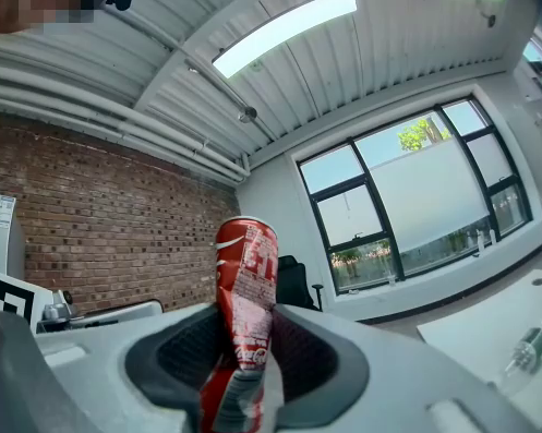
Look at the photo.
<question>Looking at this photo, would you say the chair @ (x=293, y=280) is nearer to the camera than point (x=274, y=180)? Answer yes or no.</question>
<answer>yes</answer>
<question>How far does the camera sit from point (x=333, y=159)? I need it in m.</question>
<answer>The camera is 2.535 m from point (x=333, y=159).</answer>
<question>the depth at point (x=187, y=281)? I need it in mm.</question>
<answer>1461 mm or so.</answer>
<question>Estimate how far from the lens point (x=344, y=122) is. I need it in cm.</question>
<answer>219.2 cm from the camera.</answer>
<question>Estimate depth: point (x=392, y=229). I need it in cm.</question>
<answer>Around 199.6 cm.</answer>
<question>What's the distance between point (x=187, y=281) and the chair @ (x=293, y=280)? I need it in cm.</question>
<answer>About 130.6 cm.</answer>
